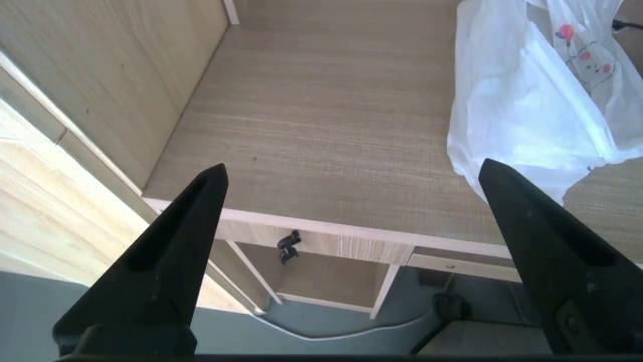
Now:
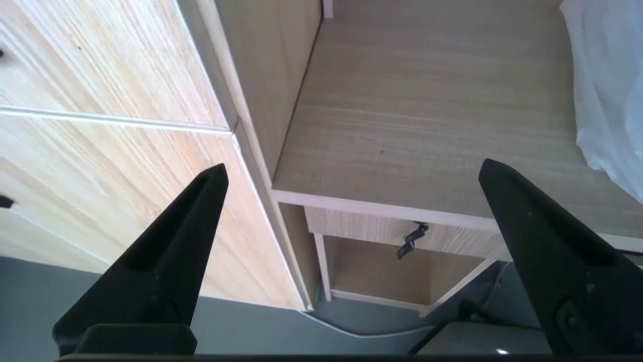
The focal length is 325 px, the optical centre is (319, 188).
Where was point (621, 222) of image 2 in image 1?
[476, 227]
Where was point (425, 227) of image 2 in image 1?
[296, 233]
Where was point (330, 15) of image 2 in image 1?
[235, 21]
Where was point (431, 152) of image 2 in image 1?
[303, 158]
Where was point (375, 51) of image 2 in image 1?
[273, 58]
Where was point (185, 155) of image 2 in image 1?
[31, 165]
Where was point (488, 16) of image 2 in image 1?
[395, 21]
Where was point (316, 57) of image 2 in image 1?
[214, 65]
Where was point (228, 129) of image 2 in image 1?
[49, 140]
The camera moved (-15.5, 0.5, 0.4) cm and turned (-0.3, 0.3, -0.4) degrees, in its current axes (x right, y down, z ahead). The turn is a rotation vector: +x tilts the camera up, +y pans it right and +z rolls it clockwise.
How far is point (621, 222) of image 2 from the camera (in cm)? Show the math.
In image 1: (476, 227)
Lens distortion: too large to triangulate
Depth ≈ 33.5 cm
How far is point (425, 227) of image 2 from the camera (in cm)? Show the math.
In image 1: (296, 233)
Lens distortion: small
With the camera's turn undone = (296, 233) rotated by (0.3, -0.3, 0.4) degrees = (294, 231)
Shift in x = 294 - 425 = -131 px
Pixels from centre = 294 - 319 = -25 px
Depth = (focal length · move right - pixels from centre · move ahead) / shift = (325 · (-15.5) - (-25) · 0.4) / (-131) = (-5037.5 - (-10)) / (-131) = -5027.5 / (-131) = 38.4 cm
